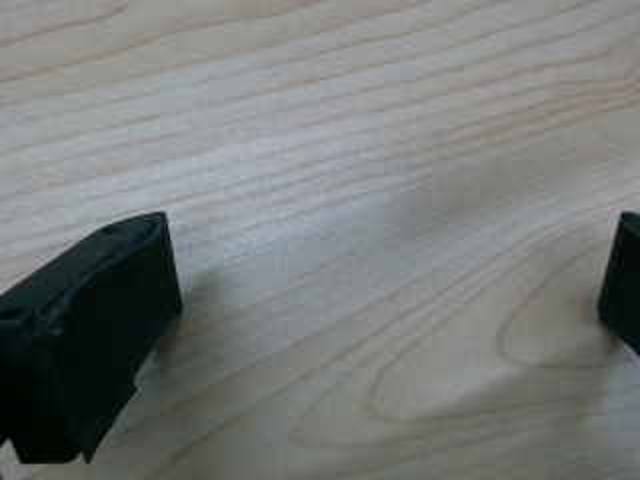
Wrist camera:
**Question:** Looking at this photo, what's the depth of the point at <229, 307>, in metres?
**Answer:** 0.096 m

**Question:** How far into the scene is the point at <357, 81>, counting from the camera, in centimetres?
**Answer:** 12.1 cm

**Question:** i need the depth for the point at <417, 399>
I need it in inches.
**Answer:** 3.3 in

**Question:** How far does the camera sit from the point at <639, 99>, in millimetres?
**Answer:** 116 mm

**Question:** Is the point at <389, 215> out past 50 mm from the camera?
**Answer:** yep

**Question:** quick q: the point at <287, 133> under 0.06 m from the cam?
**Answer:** nope

